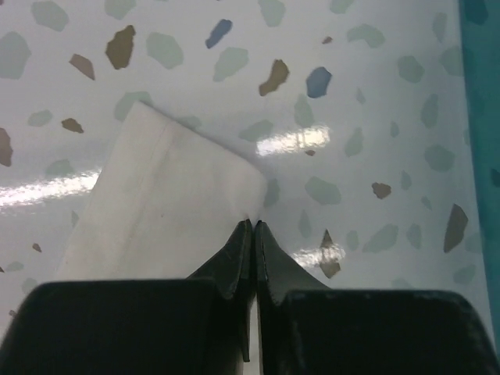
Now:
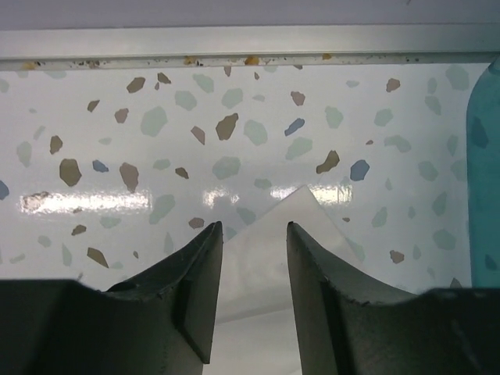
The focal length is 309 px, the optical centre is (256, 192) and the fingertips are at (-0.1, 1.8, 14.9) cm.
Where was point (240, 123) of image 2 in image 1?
[139, 40]
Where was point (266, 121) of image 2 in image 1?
[177, 31]
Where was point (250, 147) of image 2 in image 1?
[161, 73]
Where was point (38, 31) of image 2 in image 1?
out of view
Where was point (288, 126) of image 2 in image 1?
[210, 34]
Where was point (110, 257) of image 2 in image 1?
[3, 259]
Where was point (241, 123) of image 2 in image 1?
[140, 39]
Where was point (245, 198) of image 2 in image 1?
[169, 145]
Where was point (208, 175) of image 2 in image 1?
[109, 123]
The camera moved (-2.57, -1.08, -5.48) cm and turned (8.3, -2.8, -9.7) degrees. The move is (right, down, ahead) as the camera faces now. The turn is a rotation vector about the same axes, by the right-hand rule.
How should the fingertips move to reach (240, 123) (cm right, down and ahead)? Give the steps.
Same point in image 1: (139, 40)
Lens distortion: small
Without the rotation = (139, 40) rotated by (-8.3, 2.8, 9.7) degrees = (184, 79)
Parallax in x = 184 - 240 = -56 px
Pixels from centre = 184 - 256 = -72 px
Depth = (focal length * move right - pixels from centre * move ahead) / parallax = (309 * (-2.57) - (-72) * (-5.48)) / (-56) = (-794.13 - 394.56) / (-56) = -1188.69 / (-56) = 21.2 cm
Right of the camera = (x - centre x) * depth / focal length = (240 - 256) * 21.2 / 309 = -1.1 cm
Down from the camera = (y - centre y) * depth / focal length = (123 - 192) * 21.2 / 309 = -4.7 cm
Offset = (right, down, depth) - fingertips = (-1.1, -4.7, 21.2) - (-0.1, 1.8, 14.9) = (-1.0, -6.5, 6.3) cm
Would closing now pinch that exact spot? no
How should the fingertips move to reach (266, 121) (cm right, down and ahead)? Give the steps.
Same point in image 1: (177, 31)
Lens distortion: small
Without the rotation = (177, 31) rotated by (-8.3, 2.8, 9.7) degrees = (220, 76)
Parallax in x = 220 - 266 = -46 px
Pixels from centre = 220 - 256 = -36 px
Depth = (focal length * move right - pixels from centre * move ahead) / parallax = (309 * (-2.57) - (-36) * (-5.48)) / (-46) = (-794.13 - 197.28) / (-46) = -991.41 / (-46) = 21.6 cm
Right of the camera = (x - centre x) * depth / focal length = (266 - 256) * 21.6 / 309 = 0.7 cm
Down from the camera = (y - centre y) * depth / focal length = (121 - 192) * 21.6 / 309 = -5.0 cm
Offset = (right, down, depth) - fingertips = (0.7, -5.0, 21.6) - (-0.1, 1.8, 14.9) = (0.8, -6.8, 6.7) cm
Would closing now pinch that exact spot? no
